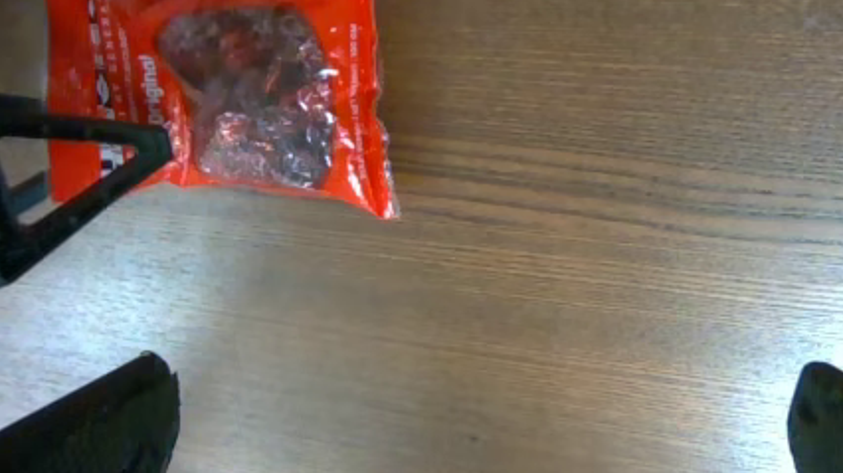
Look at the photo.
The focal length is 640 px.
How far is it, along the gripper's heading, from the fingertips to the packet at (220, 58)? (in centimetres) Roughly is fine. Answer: About 19 cm.
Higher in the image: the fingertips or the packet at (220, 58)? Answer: The packet at (220, 58).
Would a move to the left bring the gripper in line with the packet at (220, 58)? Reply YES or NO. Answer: YES
